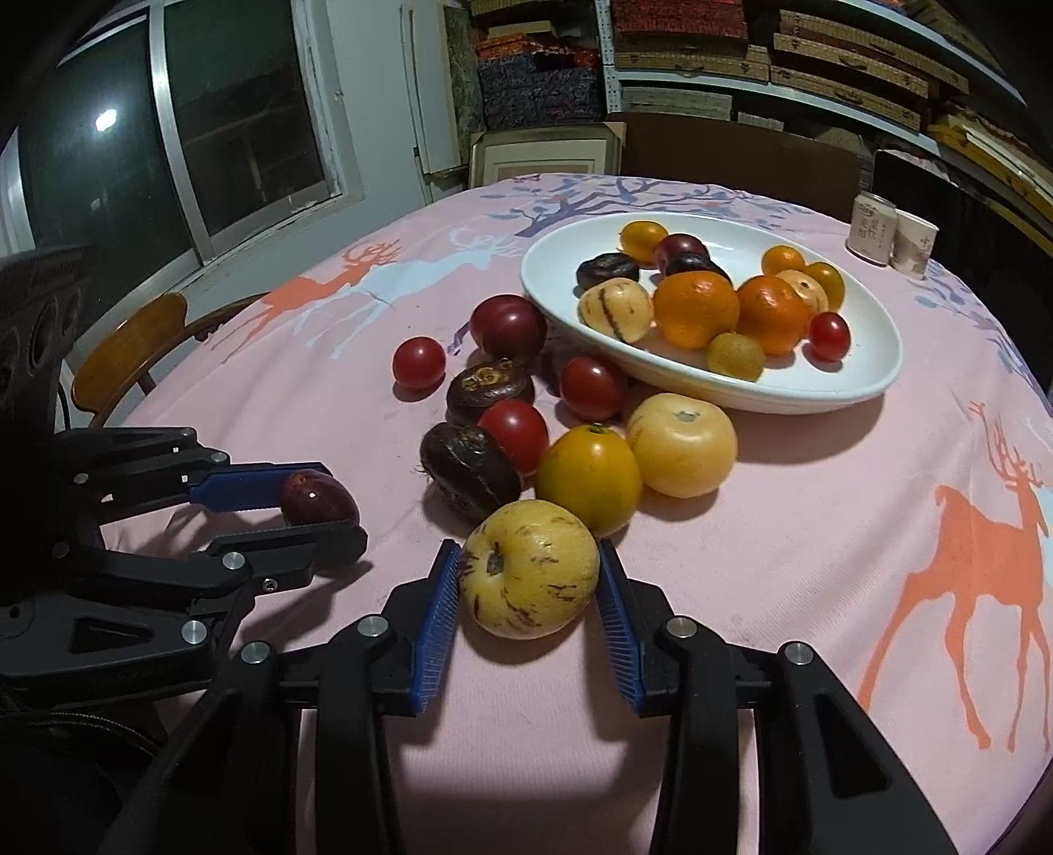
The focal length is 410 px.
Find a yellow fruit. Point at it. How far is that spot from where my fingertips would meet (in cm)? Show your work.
Where the fingertips would meet: at (532, 560), depth ≈ 12.9 cm
Yellow fruit: at (590, 473), depth ≈ 12.7 cm
Forward = object depth − fingertip depth = 12.7 − 12.9 = -0.2 cm
Right of the fingertips ≈ 1.8 cm
Down from the fingertips ≈ -2.9 cm
Straight-line distance = √(forward² + right² + down²) = √((-0.2)² + 1.8² + (-2.9)²) = 3.4 cm
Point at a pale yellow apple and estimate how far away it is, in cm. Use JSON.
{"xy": [532, 562], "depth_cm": 9.6}
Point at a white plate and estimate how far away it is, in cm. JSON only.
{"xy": [725, 241], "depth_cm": 29.0}
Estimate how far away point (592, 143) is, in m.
1.11
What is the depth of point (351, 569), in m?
0.14
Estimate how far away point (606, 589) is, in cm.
9.7
